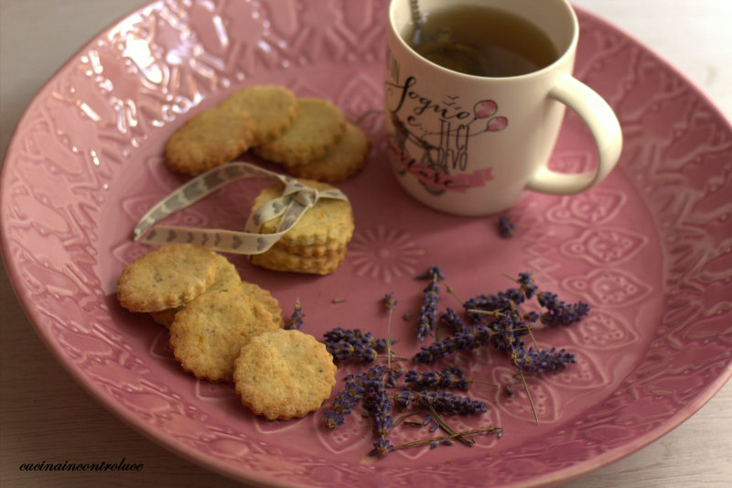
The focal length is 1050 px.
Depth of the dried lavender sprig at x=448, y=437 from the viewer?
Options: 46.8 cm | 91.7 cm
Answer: 46.8 cm
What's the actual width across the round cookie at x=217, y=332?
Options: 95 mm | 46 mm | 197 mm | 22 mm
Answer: 46 mm
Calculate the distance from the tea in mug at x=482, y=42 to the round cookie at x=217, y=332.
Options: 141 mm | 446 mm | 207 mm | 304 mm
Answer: 207 mm
